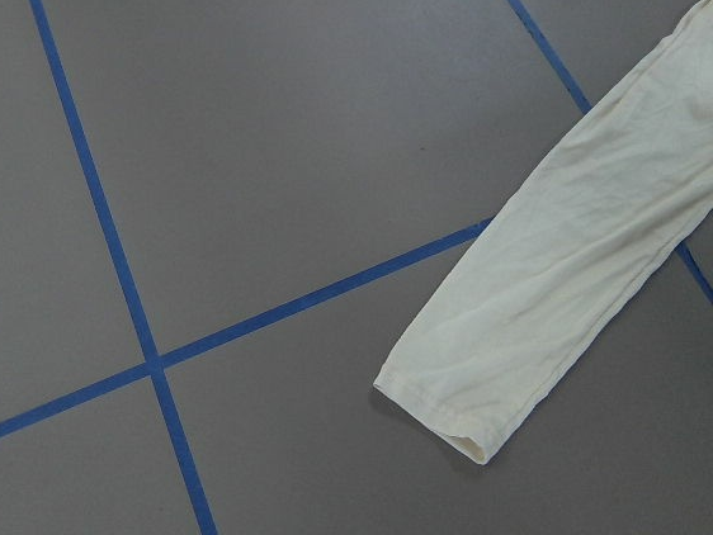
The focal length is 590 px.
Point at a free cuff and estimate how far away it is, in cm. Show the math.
Pixel: (430, 416)
Opposite edges: (380, 372), (494, 453)
Size in pixels = sqrt((494 - 380)^2 + (453 - 372)^2) = 140 px
Real size: about 9.1 cm
Depth = focal length * real size / size in pixels = 590 * 9.1 / 140 = 38.4 cm
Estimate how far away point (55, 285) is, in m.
0.448
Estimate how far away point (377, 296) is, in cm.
44.2
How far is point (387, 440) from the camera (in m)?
0.408
